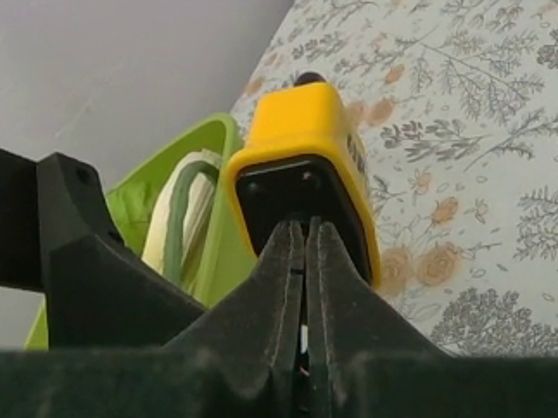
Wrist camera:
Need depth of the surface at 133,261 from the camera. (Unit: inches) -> 8.9 in
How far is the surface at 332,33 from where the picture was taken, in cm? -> 69.7 cm
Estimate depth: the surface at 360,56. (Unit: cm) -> 62.6 cm
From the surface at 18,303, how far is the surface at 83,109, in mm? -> 218 mm
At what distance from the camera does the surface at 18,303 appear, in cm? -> 74.1 cm
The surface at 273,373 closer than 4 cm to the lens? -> Nope
